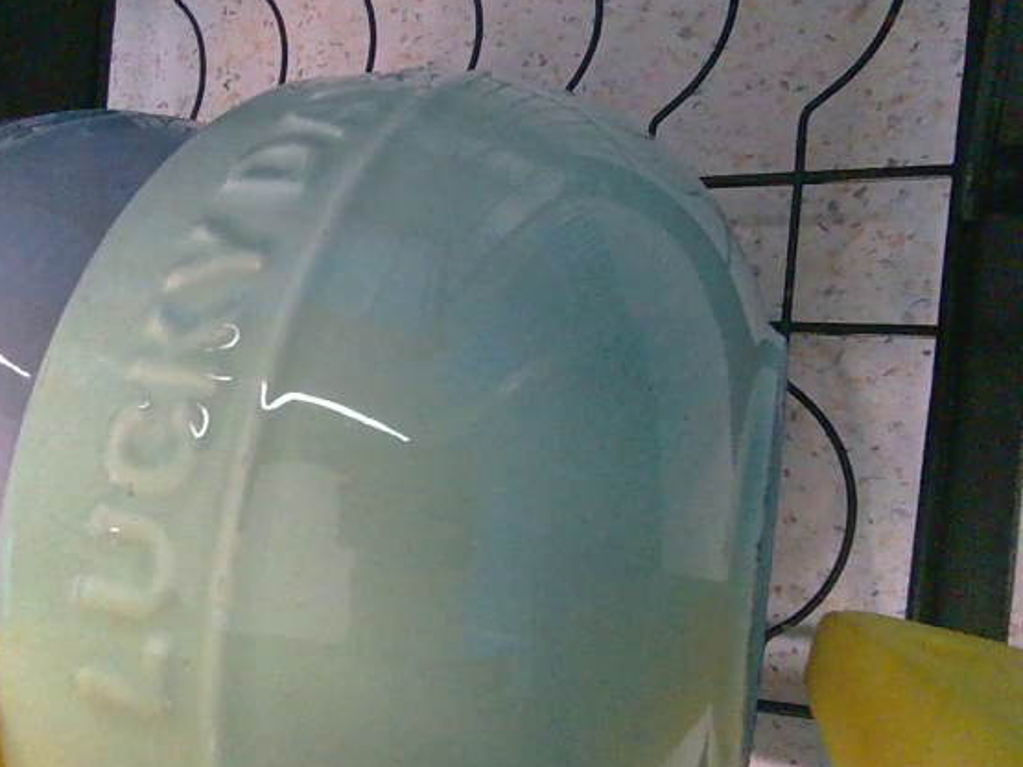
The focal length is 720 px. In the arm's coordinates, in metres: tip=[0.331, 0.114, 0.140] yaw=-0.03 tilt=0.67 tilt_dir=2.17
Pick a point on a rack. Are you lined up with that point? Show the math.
Rack: at (34, 48)
Where the gripper would land if it went straight down: (446, 651)
Offset right in the image ≈ -0.187 m
Offset up in the image ≈ 0.161 m
Image right, in the arm's axes = (cos(yaw), sin(yaw)) = (cos(-0.03), sin(-0.03)) = (1.000, -0.030)
Image up, in the arm's axes = (-sin(yaw), cos(yaw)) = (0.030, 1.000)
Move = offset right × image right + offset up × image up = -0.187 × (1.000, -0.030) + 0.161 × (0.030, 1.000) = (-0.182, 0.167) m
Target = tip + move = (0.331, 0.114) + (-0.182, 0.167) = (0.149, 0.281) m
Distance to move = √((-0.182)² + 0.167²) = 0.247 m
Lined up (within 0.02 m)? 0.247 ≥ 0.02, so no
